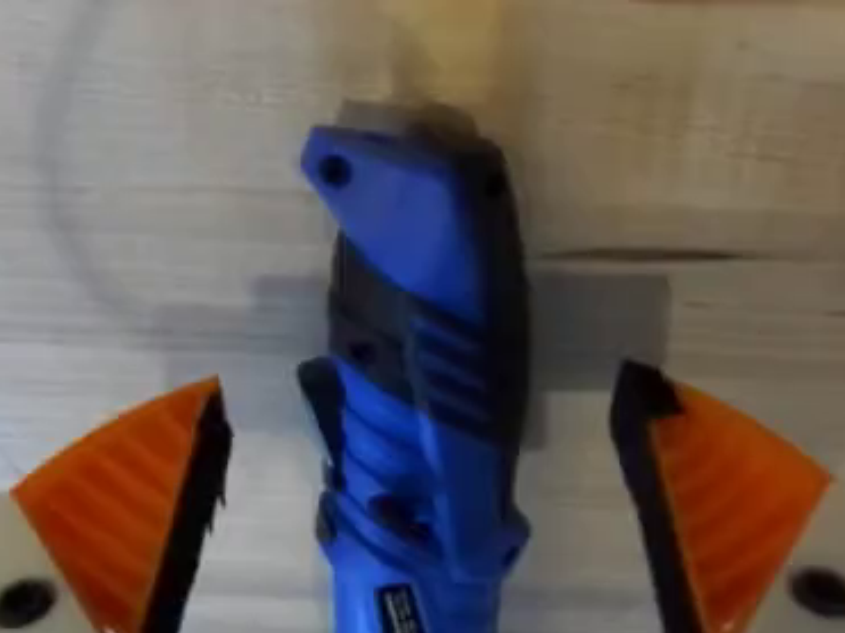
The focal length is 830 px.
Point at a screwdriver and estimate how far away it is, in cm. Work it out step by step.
Position in the image: (415, 433)
Opposite edges: (326, 451), (518, 451)
Apparent span = 518 - 326 = 192 px
Real span ≈ 4.6 cm
Depth = focal length × real span / apparent span = 830 × 4.6 / 192 = 19.9 cm
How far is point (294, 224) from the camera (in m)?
0.207
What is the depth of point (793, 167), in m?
0.198
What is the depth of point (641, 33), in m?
0.185
